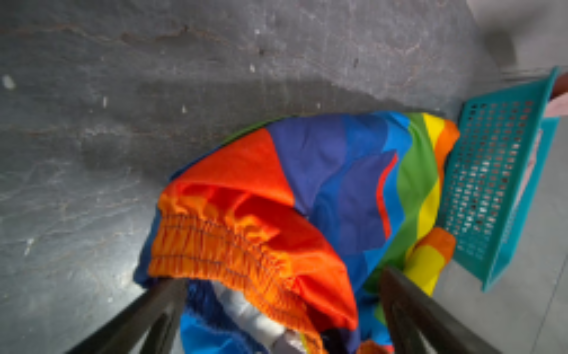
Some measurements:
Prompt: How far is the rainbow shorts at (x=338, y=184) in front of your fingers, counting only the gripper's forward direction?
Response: 0.126 meters

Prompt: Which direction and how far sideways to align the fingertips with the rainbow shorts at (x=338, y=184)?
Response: 0.062 meters to the right

